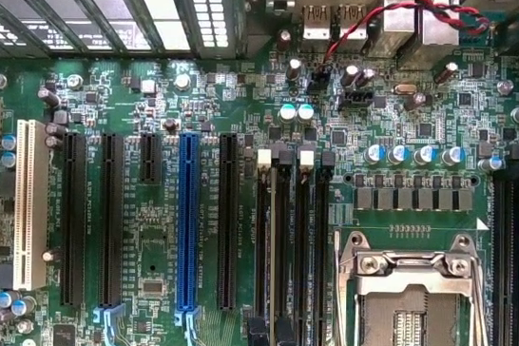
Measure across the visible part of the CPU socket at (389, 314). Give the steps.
True span: about 7.7 cm
Edges: (336, 313), (483, 316)
Apparent span = sqrt((483 - 336)^2 + (316 - 313)^2) = 147 px
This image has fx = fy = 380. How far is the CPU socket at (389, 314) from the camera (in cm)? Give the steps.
Depth = focal length * true span / apparent span = 380 * 7.7 / 147 = 19.9 cm
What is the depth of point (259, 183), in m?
0.19
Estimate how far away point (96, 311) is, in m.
0.18
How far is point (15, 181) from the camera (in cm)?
19.6
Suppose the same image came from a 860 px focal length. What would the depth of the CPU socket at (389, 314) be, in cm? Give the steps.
Depth = focal length * true span / apparent span = 860 * 7.7 / 147 = 45.0 cm
